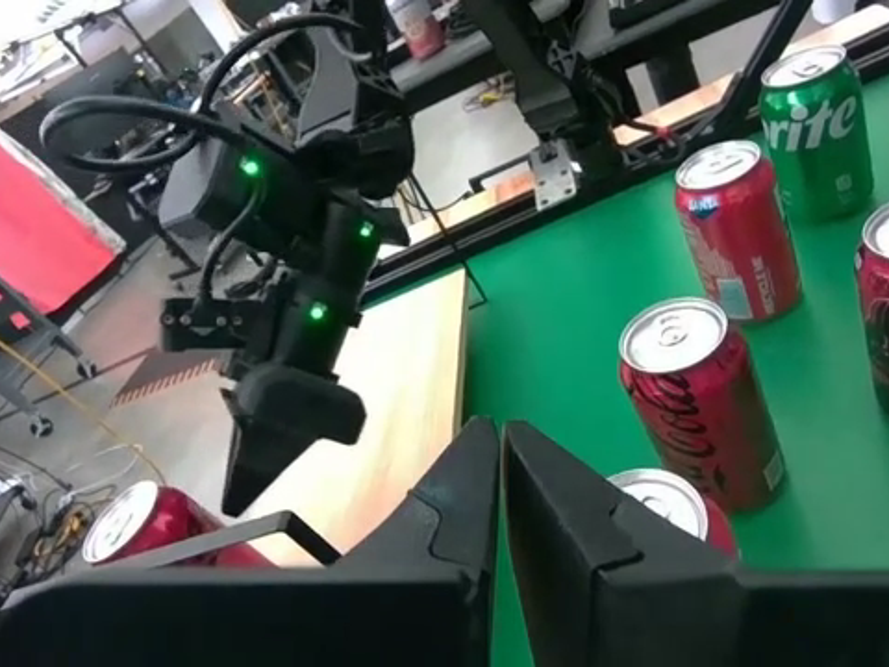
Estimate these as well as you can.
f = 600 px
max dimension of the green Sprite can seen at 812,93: 129 millimetres
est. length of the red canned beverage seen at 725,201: 129 millimetres
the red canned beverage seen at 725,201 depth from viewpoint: 385 millimetres
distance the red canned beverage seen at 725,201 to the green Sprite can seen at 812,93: 126 millimetres
